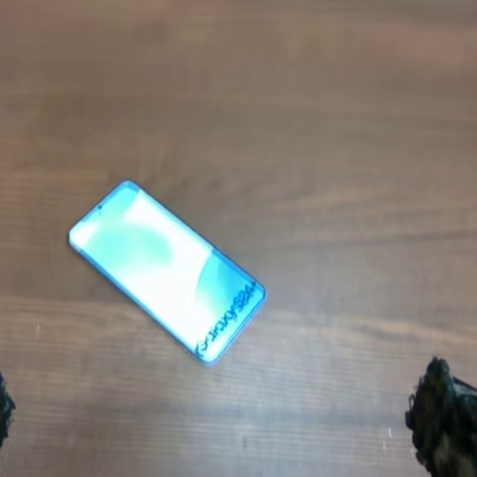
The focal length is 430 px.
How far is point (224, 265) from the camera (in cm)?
35.3
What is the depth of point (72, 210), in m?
0.377
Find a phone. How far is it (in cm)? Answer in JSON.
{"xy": [168, 269], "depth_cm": 35.0}
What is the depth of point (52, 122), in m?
0.412
